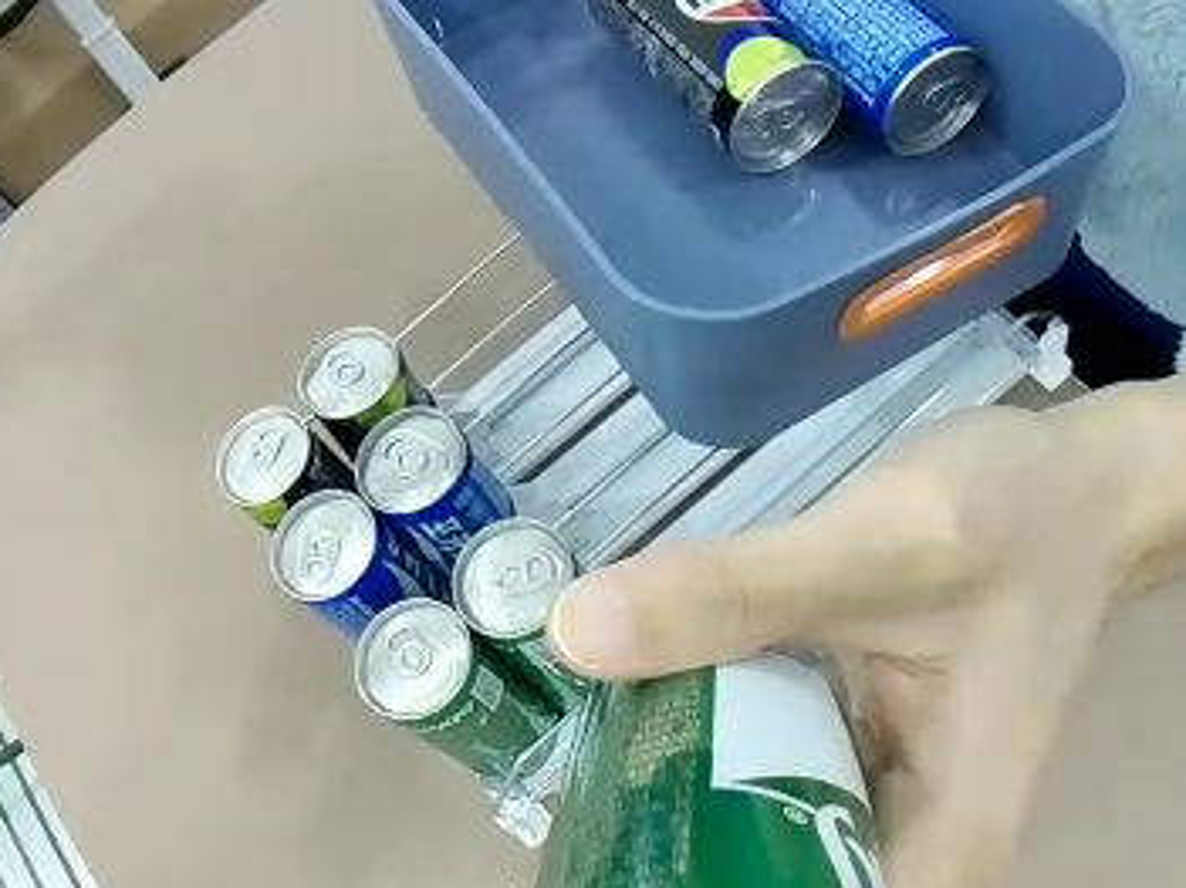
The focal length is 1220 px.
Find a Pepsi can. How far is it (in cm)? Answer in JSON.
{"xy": [342, 562], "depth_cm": 50.6}
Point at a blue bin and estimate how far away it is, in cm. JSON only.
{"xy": [870, 288], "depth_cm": 36.9}
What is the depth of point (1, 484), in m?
0.745
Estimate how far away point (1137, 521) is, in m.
0.248
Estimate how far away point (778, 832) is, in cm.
14.1
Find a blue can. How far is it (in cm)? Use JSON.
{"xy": [913, 79], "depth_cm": 40.4}
